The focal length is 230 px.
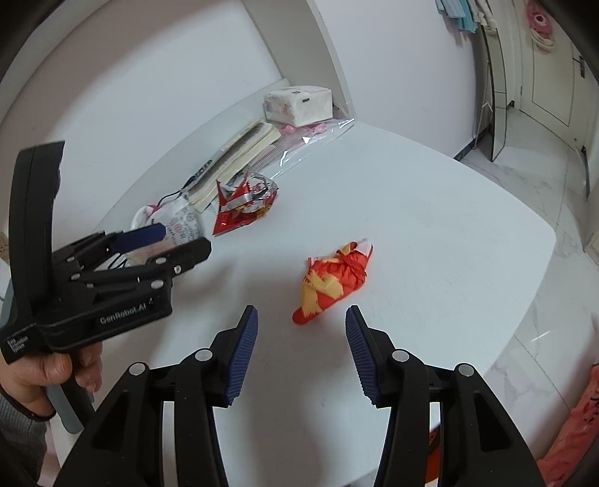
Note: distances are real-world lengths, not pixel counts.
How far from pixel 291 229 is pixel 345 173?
11.4 cm

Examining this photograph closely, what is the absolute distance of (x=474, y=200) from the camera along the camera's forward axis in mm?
213

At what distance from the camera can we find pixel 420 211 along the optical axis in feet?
0.769

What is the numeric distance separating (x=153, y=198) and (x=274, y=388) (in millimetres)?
475

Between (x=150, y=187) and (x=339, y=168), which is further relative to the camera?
(x=150, y=187)

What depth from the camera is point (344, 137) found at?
36.4 centimetres

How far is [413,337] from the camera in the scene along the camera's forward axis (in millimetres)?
173

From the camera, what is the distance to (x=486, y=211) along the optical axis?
0.199 meters

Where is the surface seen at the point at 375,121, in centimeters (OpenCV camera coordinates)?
(26.6, -45.6, 66.7)

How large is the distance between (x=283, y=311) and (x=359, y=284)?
0.082 metres

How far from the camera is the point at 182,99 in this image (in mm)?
361

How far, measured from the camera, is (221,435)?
0.572ft

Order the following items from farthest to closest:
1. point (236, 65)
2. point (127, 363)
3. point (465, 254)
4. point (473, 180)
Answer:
point (236, 65), point (127, 363), point (473, 180), point (465, 254)

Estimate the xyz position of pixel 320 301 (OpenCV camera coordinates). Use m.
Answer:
(0.020, 0.041, 0.199)

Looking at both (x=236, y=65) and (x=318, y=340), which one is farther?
(x=236, y=65)

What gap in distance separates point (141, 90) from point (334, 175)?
16.98 inches

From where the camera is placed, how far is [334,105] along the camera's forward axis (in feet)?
1.248

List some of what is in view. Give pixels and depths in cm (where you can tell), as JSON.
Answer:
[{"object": "marble floor", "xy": [553, 299]}, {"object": "white table", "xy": [430, 232], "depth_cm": 21.7}, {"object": "crumpled red-and-yellow wrapper", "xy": [334, 279], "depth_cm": 19.6}, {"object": "clear plastic sleeve", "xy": [314, 146]}]
